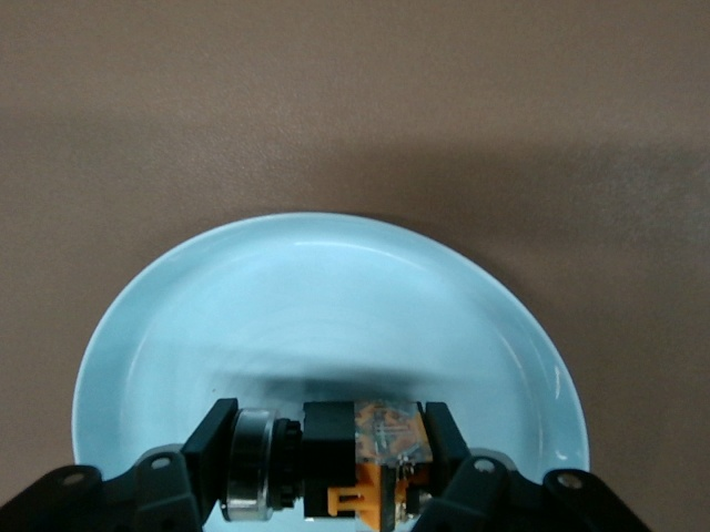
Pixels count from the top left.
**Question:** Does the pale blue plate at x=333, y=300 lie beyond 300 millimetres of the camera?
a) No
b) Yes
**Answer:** a) No

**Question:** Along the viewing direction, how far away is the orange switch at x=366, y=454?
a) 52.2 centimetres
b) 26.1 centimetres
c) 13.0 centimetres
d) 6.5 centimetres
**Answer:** c) 13.0 centimetres

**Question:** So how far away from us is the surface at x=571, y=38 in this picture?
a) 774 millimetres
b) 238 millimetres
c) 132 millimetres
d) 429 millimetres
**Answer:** c) 132 millimetres

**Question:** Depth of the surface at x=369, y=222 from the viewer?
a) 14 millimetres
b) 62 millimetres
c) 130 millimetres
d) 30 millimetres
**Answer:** c) 130 millimetres

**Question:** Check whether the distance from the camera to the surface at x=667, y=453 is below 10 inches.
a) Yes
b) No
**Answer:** a) Yes

